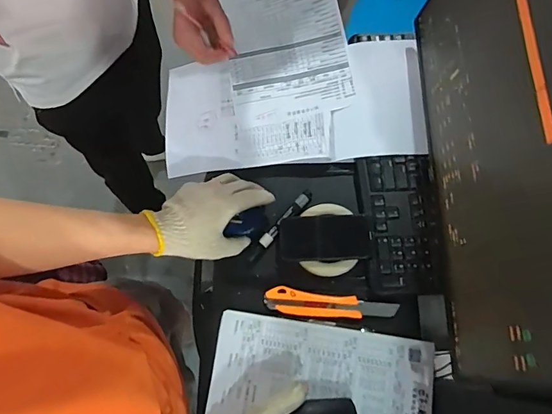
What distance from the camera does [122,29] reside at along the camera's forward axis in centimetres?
77.9

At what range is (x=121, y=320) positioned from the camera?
54.5 centimetres

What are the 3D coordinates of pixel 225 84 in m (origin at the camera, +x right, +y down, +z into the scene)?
(-0.088, -0.211, 0.715)

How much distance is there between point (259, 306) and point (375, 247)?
187 mm

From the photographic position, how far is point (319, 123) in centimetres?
67.8

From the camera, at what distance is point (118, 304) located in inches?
22.57

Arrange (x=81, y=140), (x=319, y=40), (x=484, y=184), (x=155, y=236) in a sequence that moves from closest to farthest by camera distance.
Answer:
(x=155, y=236)
(x=484, y=184)
(x=319, y=40)
(x=81, y=140)

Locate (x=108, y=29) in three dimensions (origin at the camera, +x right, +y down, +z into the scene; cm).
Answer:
(-29.6, -31.2, 72.7)

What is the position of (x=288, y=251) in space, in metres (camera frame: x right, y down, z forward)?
(0.018, 0.065, 0.601)

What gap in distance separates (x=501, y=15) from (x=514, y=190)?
25.1cm

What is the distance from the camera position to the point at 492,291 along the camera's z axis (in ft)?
1.90

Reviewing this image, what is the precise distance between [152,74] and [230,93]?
363mm

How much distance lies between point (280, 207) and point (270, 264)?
0.09 m

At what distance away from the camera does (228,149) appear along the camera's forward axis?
2.237 ft

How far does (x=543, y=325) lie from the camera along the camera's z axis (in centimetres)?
51.3

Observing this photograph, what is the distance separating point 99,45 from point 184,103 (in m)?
0.18

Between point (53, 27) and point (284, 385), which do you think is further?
point (53, 27)

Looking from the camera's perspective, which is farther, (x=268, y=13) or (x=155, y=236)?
(x=268, y=13)

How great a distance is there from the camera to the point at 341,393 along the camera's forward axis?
557 mm

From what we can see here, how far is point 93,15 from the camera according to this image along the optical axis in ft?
2.24

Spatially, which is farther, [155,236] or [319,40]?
[319,40]

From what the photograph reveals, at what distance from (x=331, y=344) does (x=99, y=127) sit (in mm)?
752

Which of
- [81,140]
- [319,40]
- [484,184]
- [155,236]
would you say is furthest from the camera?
[81,140]
